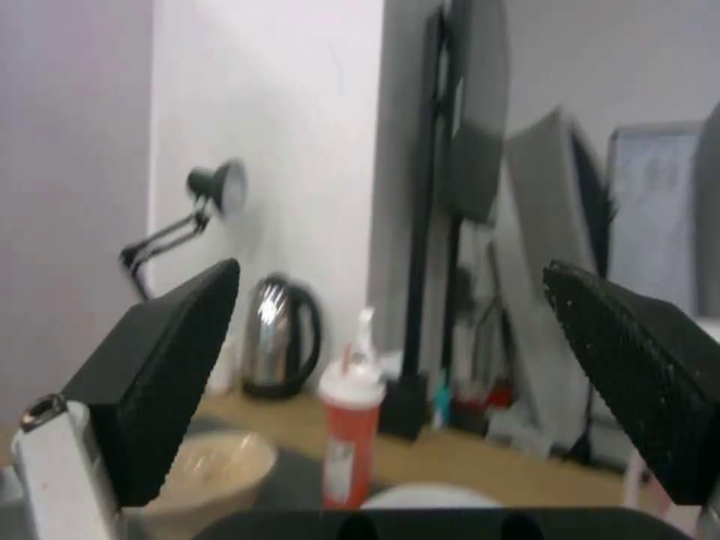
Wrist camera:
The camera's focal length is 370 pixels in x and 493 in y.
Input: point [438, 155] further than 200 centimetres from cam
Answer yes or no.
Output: no
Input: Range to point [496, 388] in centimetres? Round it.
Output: around 275 centimetres
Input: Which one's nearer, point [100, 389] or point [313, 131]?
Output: point [100, 389]
